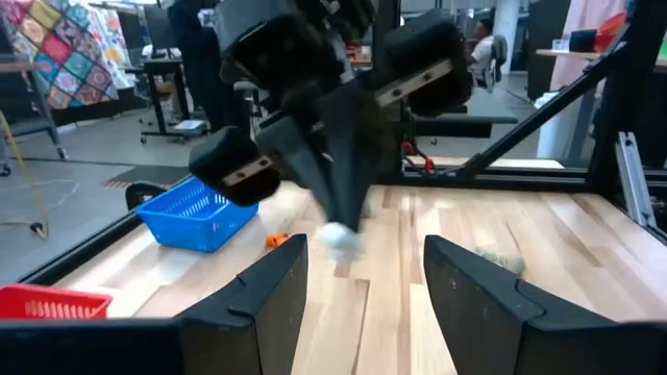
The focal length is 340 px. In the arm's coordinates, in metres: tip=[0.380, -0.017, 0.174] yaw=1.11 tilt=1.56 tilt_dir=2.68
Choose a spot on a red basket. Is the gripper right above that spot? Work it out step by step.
Red basket: at (28, 301)
Where the gripper would land: below the image
Error right in the image: about -0.282 m
Error up in the image: about 0.146 m
Image right, in the arm's axes = (cos(yaw), sin(yaw)) = (cos(1.11), sin(1.11)) = (0.445, 0.896)
Image up, in the arm's axes = (-sin(yaw), cos(yaw)) = (-0.896, 0.445)
Move = error right * image right + error up * image up = -0.282 * (0.445, 0.896) + 0.146 * (-0.896, 0.445) = (-0.256, -0.188) m
Target = tip + move = (0.380, -0.017) + (-0.256, -0.188) = (0.124, -0.205) m
Length of the move = sqrt((-0.256)^2 + (-0.188)^2) = 0.318 m
Lined up (within 0.02 m)? 0.318 >= 0.02, so no
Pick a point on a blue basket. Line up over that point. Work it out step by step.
Blue basket: at (174, 218)
Where the gripper would land: below the image
Error right in the image: about -0.210 m
Error up in the image: about 0.279 m
Image right, in the arm's axes = (cos(yaw), sin(yaw)) = (cos(1.11), sin(1.11)) = (0.445, 0.896)
Image up, in the arm's axes = (-sin(yaw), cos(yaw)) = (-0.896, 0.445)
Move = error right * image right + error up * image up = -0.210 * (0.445, 0.896) + 0.279 * (-0.896, 0.445) = (-0.343, -0.064) m
Target = tip + move = (0.380, -0.017) + (-0.343, -0.064) = (0.037, -0.081) m
Length of the move = sqrt((-0.343)^2 + (-0.064)^2) = 0.349 m
Lined up before the move (within 0.02 m)? 0.349 >= 0.02, so no
